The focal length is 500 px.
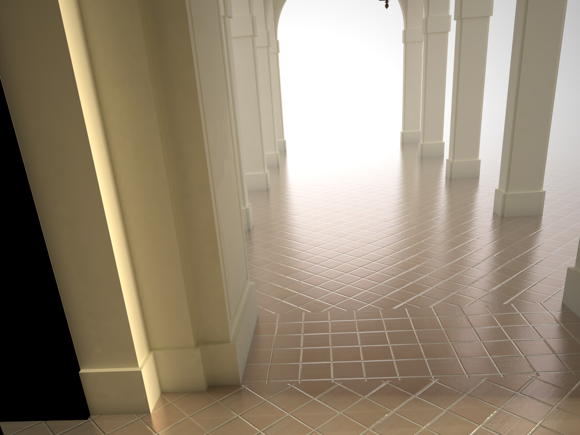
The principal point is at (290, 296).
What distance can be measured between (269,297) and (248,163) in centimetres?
722

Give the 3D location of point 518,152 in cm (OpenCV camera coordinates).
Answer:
(396, -250, 860)

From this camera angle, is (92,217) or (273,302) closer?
(92,217)

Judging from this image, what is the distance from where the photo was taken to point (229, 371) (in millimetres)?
4499

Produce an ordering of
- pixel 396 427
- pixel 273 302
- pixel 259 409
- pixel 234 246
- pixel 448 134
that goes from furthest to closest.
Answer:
pixel 448 134, pixel 273 302, pixel 234 246, pixel 259 409, pixel 396 427

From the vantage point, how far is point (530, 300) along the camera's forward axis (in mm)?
5757

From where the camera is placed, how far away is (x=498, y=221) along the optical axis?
8810 mm

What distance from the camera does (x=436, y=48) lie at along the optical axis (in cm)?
1481

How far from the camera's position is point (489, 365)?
4569 mm

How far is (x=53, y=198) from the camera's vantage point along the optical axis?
141 inches

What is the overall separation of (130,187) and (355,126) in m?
26.3

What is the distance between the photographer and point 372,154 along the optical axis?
1728cm

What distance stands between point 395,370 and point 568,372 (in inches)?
59.2

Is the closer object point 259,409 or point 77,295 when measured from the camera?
point 77,295

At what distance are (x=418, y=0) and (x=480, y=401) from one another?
1782 centimetres

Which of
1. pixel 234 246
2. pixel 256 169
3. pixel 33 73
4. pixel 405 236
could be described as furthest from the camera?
pixel 256 169

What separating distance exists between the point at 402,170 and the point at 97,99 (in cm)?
1165

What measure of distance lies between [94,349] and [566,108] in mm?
32763

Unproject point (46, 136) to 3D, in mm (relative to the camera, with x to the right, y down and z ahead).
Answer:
(-1673, -1101, 3403)

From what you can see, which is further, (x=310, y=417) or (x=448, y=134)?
(x=448, y=134)

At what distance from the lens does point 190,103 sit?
365 centimetres

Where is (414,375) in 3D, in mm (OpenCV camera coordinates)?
(1126, 717, 4494)

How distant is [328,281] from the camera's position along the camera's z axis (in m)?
6.74
